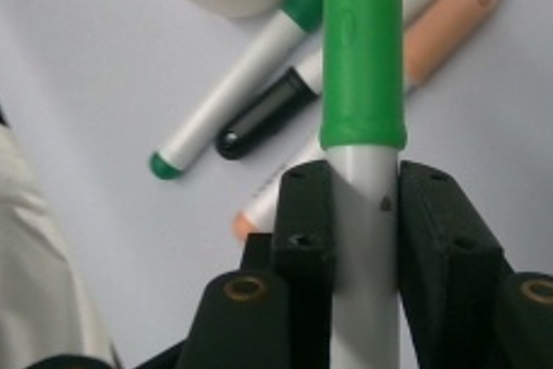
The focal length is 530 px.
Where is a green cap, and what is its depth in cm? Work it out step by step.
Pixel: (360, 44)
Edges: (326, 36), (401, 36)
Apparent size = 401 − 326 = 75 px
Real size ≈ 1.5 cm
Depth = focal length × real size ÷ apparent size = 530 × 1.5 ÷ 75 = 10.6 cm
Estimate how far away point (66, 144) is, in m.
0.27
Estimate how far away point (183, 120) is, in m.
0.25
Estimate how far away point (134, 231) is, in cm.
24.4
